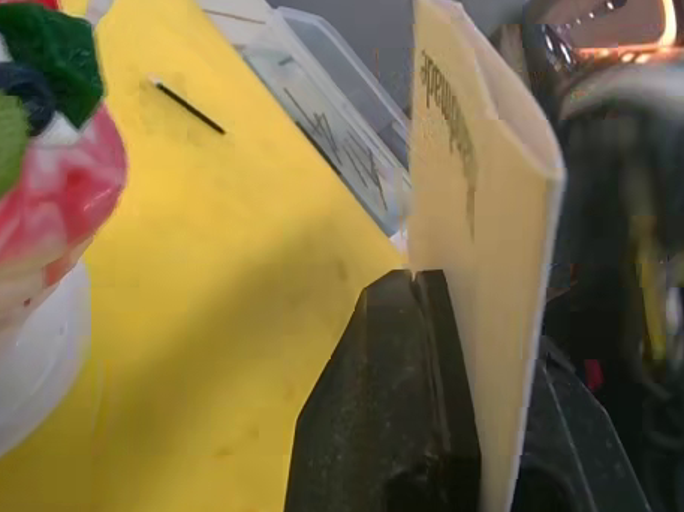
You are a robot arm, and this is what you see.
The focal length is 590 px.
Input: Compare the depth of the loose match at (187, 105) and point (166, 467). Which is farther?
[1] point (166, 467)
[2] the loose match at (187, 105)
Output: [2]
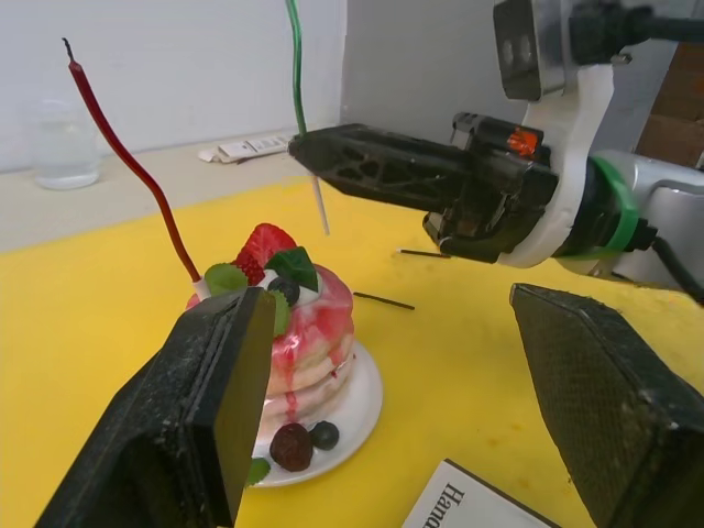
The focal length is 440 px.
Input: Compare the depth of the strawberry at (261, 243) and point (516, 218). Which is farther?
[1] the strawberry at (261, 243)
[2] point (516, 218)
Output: [1]
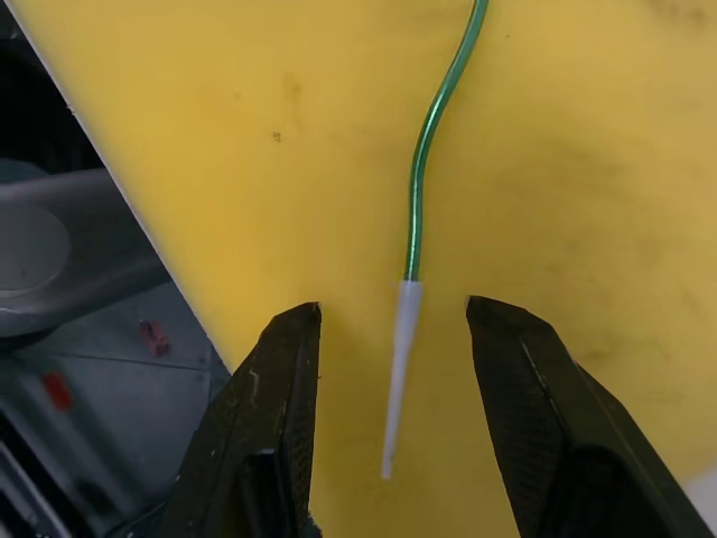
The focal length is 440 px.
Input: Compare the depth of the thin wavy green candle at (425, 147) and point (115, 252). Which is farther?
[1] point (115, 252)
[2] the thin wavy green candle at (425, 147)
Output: [1]
